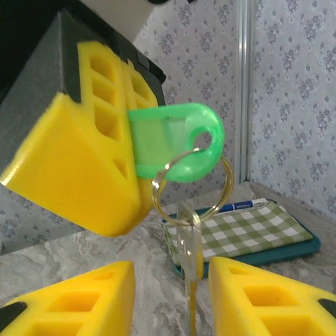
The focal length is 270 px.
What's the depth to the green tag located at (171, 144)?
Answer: Close to 7.8 centimeters.
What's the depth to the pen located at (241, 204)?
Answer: Close to 71.0 centimeters.
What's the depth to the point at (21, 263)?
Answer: Close to 59.2 centimeters.
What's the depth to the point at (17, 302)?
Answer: Close to 6.6 centimeters.
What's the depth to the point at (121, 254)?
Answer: Close to 59.4 centimeters.
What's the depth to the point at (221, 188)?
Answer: Close to 84.5 centimeters.
